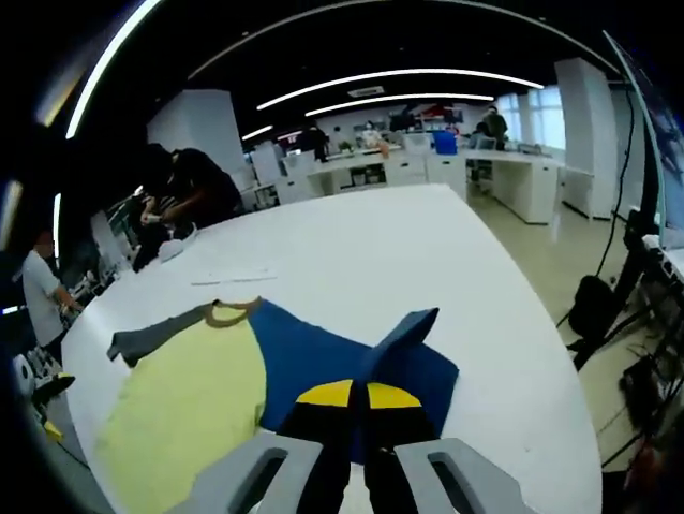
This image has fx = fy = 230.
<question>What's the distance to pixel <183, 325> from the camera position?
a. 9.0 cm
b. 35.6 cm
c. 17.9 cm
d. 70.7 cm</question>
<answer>b</answer>
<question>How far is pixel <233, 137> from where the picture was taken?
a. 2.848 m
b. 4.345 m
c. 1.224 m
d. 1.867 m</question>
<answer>a</answer>
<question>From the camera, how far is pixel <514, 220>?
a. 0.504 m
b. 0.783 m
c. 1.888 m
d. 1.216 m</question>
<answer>c</answer>
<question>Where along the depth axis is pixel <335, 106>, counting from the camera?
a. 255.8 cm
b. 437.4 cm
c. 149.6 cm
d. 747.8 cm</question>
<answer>b</answer>
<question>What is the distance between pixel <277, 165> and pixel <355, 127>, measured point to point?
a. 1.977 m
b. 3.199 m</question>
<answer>b</answer>
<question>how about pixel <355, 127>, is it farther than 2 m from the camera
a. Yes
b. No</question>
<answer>a</answer>
